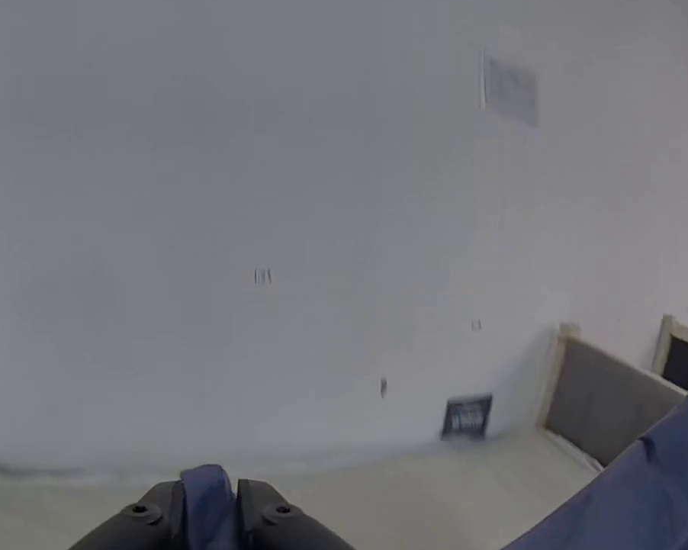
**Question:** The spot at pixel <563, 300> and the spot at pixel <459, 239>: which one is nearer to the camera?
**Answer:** spot at pixel <459, 239>

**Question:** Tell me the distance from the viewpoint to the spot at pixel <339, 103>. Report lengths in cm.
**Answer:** 93.4

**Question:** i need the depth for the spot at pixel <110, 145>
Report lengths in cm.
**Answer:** 76.6

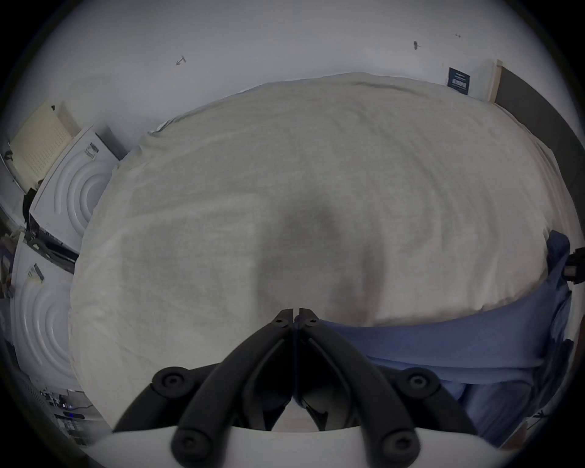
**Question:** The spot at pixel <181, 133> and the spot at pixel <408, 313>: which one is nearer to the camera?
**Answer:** spot at pixel <408, 313>

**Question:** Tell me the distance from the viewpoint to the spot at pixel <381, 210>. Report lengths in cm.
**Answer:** 15.6

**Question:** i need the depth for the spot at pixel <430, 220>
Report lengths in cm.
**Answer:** 14.0

